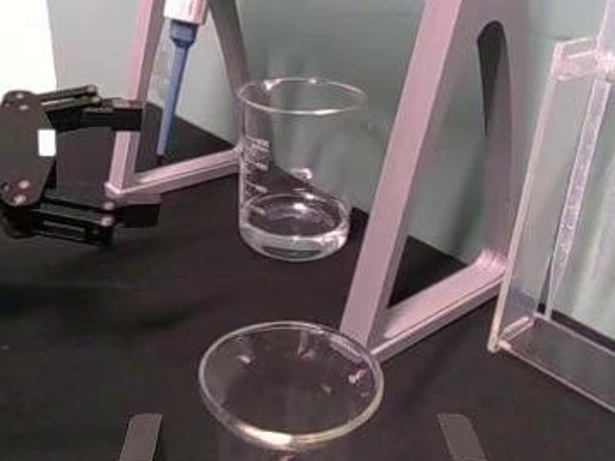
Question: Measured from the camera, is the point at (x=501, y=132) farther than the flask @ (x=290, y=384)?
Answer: yes

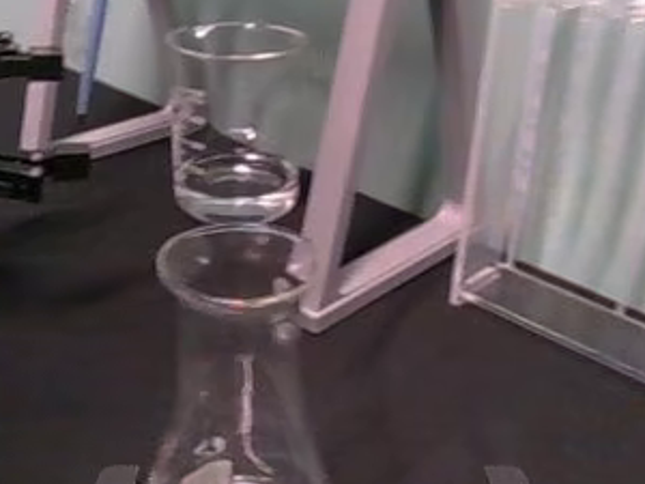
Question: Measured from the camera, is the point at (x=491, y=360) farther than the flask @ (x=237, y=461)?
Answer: yes

